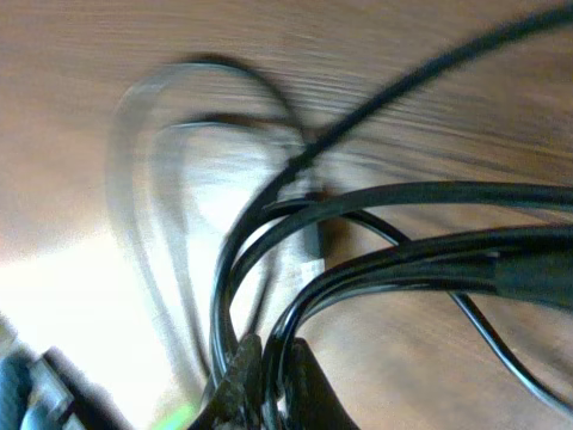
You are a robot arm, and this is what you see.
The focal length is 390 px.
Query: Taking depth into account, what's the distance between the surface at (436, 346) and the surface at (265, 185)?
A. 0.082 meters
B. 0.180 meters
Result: A.
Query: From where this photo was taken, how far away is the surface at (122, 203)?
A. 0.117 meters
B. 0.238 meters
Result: B.
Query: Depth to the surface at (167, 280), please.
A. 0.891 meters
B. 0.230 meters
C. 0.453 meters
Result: B.
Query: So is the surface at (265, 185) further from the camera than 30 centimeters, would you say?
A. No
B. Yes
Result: A.
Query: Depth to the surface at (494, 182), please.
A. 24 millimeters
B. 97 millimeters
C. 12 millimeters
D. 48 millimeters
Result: B.
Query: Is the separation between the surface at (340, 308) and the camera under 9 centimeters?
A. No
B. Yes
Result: A.
